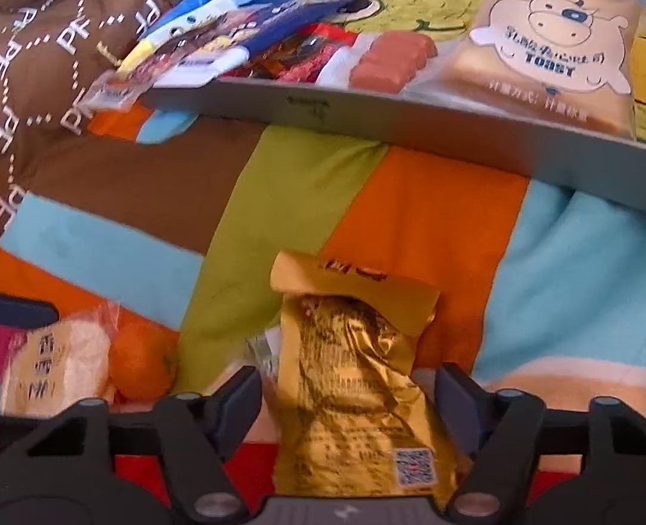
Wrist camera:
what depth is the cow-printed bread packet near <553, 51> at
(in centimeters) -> ~16 centimeters
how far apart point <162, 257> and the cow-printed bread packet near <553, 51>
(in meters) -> ~0.22 meters
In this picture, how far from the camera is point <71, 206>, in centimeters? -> ~26 centimeters
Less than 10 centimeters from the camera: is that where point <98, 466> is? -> Yep
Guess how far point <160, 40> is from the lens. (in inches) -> ~11 inches
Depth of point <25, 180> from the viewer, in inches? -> ~12 inches
